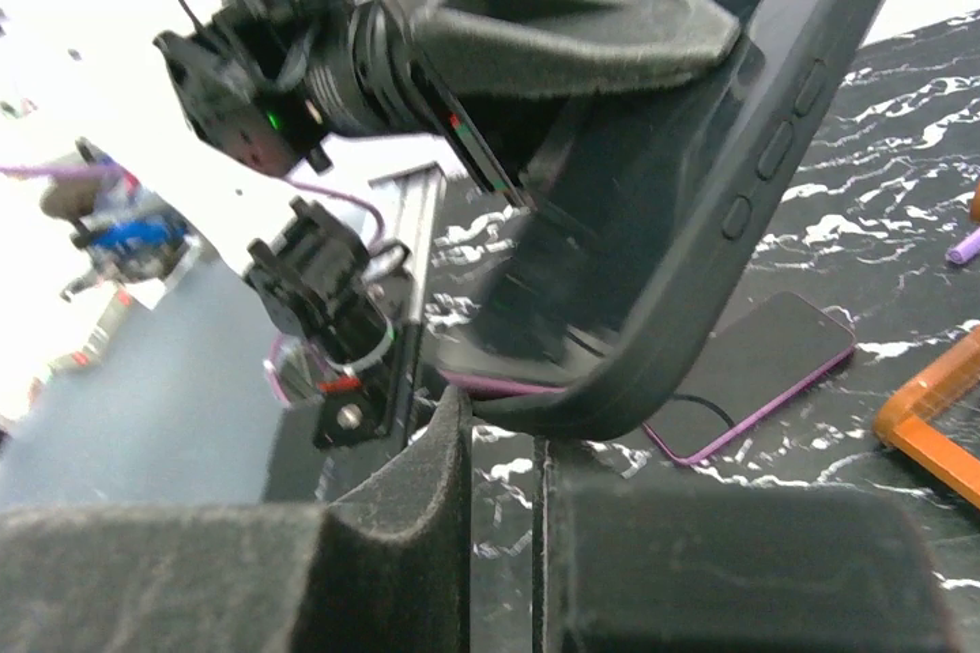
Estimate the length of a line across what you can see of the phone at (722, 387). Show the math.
Real span ≈ 14.8 cm
Endpoints: (652, 438), (826, 314)
Span in pixels = √((826 - 652)² + (438 - 314)²) = 214 px
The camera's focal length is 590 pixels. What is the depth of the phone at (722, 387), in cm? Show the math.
Distance = focal length × real span / span in pixels = 590 × 14.8 / 214 = 40.8 cm
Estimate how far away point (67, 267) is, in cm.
85.8
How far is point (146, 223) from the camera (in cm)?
82.2
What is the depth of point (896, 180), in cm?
47.6
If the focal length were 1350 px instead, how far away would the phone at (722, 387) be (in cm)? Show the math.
Distance = focal length × real span / span in pixels = 1350 × 14.8 / 214 = 93.4 cm
